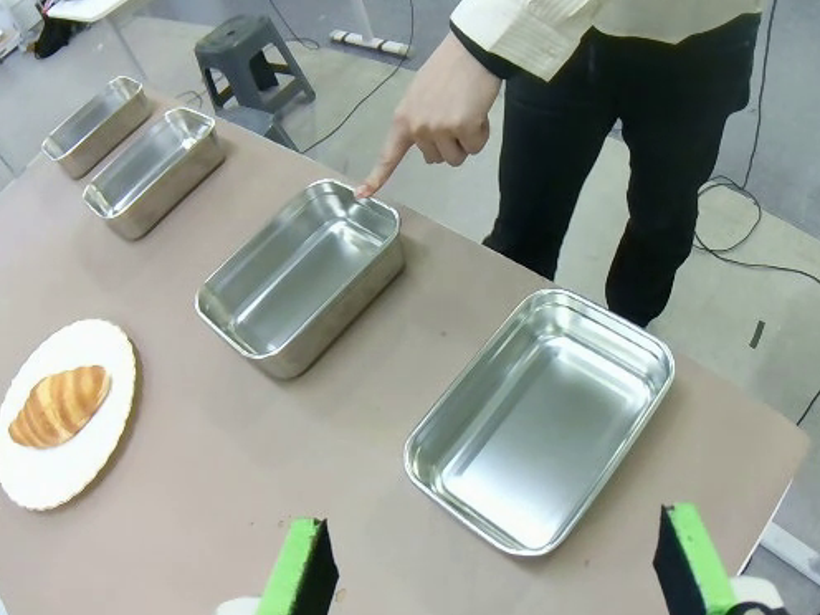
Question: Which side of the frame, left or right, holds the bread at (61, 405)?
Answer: Left

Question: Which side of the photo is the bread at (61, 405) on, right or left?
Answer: Left

